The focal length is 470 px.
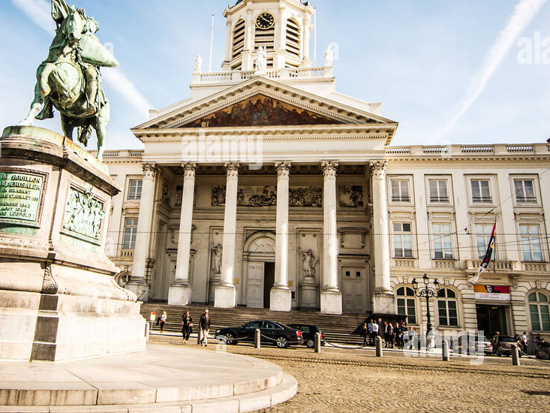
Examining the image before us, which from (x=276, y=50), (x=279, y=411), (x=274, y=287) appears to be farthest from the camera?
(x=276, y=50)

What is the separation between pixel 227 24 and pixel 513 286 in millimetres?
33957

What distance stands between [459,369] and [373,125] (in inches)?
758

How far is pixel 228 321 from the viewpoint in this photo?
2772 cm

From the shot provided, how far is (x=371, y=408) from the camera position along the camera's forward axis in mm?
7182

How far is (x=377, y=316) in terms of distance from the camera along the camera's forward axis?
28486 mm

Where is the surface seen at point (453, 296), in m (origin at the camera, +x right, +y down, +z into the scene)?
(12.14, 6.12, 34.46)

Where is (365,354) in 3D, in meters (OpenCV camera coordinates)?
(3.62, 6.09, 20.30)

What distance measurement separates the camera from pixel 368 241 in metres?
35.6

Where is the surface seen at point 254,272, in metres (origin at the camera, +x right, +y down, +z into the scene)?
(-1.67, 4.93, 35.91)

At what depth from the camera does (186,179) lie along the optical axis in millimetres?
32680

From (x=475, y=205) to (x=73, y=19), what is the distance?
32.9 metres

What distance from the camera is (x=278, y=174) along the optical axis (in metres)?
32.1

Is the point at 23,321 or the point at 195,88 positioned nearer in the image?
the point at 23,321

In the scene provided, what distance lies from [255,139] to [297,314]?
478 inches

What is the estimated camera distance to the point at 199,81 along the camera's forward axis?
37436 millimetres

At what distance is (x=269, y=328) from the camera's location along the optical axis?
22272 mm

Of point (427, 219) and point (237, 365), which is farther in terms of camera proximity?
point (427, 219)

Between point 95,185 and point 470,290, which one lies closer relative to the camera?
point 95,185

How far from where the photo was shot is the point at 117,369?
657 cm

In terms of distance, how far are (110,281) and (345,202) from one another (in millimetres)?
29015

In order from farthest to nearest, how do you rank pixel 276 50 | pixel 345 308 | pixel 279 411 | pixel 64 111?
pixel 276 50, pixel 345 308, pixel 64 111, pixel 279 411

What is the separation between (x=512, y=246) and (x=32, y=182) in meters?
34.4
